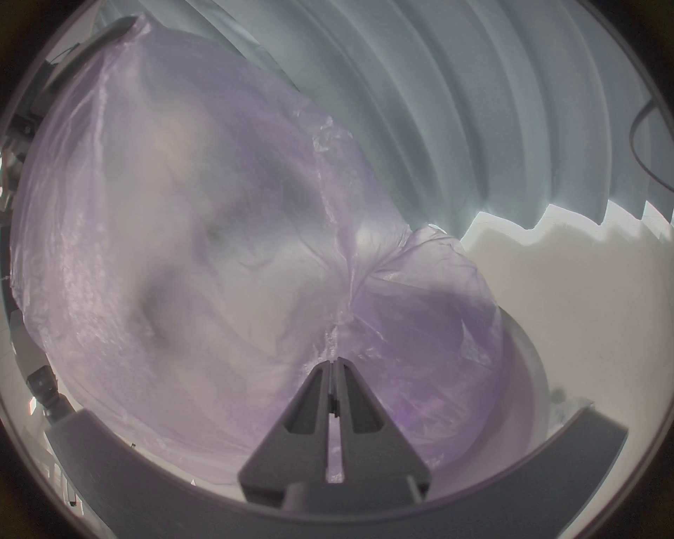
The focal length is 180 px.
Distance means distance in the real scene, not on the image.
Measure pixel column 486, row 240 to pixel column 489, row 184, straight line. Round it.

Best guess: 14 cm.

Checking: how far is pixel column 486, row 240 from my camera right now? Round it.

Roughly 38 cm from the viewpoint.

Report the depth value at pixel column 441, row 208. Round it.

Close to 47 cm.

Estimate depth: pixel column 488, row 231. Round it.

It's 39 cm away.

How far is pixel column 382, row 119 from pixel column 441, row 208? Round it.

29 cm

